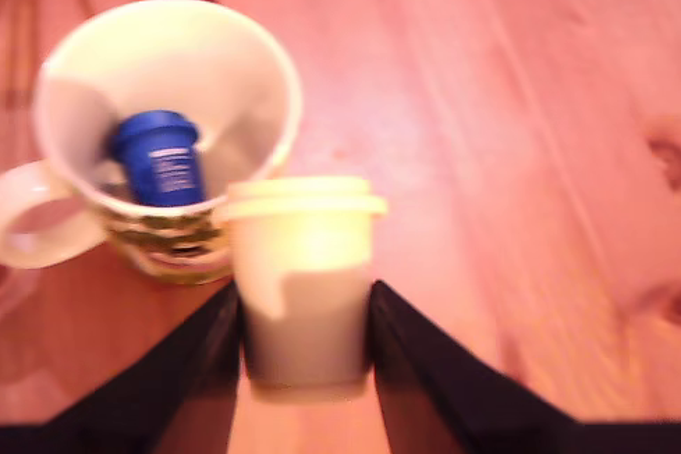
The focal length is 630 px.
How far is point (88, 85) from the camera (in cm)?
21.7
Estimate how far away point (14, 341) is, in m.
0.236
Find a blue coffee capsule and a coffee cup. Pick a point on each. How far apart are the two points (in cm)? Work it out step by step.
Blue coffee capsule: at (158, 158), depth ≈ 23.3 cm
Coffee cup: at (94, 123), depth ≈ 22.7 cm
Offset in the image plane ≈ 2.5 cm
Depth offset = 23.3 - 22.7 = 0.6 cm
Straight-line distance = √(offset in the image plane² + depth offset²) = √(2.5² + 0.6²) = 2.6 cm
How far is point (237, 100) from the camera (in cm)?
23.9
